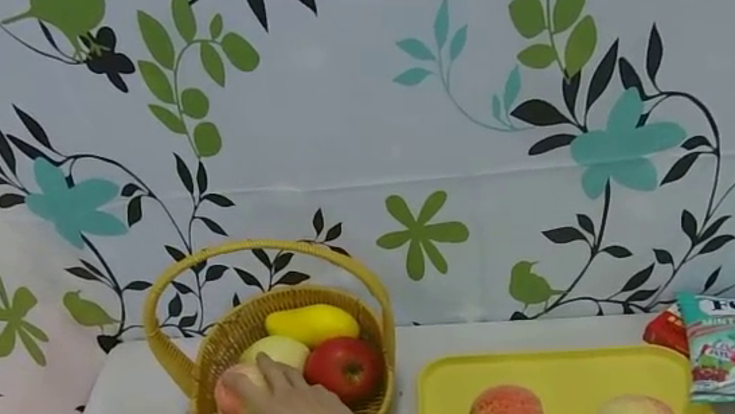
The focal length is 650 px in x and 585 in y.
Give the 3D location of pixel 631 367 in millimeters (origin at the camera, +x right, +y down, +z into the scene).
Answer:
(301, 203, 724)

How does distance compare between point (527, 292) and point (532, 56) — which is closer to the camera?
point (532, 56)

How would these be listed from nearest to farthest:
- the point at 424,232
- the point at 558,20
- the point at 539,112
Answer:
the point at 558,20, the point at 539,112, the point at 424,232

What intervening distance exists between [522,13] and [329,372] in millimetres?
430

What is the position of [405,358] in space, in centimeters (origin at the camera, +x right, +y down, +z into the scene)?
(4.6, 20.6, 77.4)

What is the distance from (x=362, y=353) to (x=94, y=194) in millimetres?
351

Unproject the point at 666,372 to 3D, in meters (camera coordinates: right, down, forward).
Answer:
(0.333, 0.205, 0.708)

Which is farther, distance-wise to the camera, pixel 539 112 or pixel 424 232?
pixel 424 232

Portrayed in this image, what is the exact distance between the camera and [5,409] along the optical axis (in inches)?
25.91

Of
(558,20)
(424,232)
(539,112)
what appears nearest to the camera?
(558,20)

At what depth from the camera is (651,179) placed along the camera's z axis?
0.674 metres

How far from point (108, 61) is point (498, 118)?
1.192 feet

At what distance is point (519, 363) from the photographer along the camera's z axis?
75.2 centimetres

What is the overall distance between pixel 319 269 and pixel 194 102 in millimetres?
271

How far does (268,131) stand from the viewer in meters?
0.651

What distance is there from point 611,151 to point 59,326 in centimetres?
66.7

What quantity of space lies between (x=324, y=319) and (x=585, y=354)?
31.5cm

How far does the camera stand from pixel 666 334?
2.399ft

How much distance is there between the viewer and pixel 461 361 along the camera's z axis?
29.77 inches

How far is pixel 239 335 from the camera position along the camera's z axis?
79.0 cm

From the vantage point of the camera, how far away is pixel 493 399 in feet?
2.114

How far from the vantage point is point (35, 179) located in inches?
26.75
